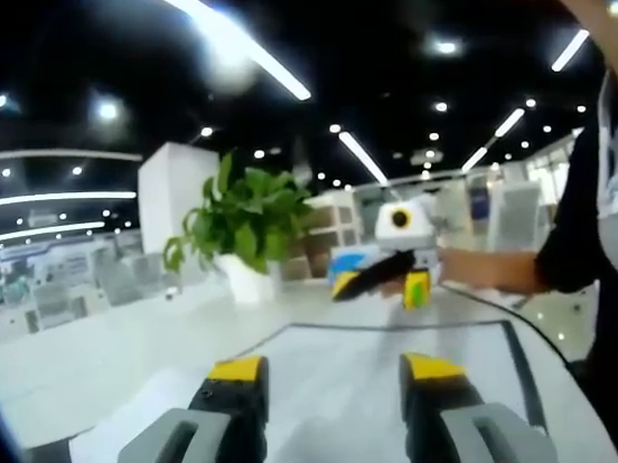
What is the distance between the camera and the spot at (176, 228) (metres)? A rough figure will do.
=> Estimated at 2.7 metres.
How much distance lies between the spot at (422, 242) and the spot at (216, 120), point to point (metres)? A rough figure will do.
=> Around 3.6 metres, point to point.
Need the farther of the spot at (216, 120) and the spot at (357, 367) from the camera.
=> The spot at (216, 120).
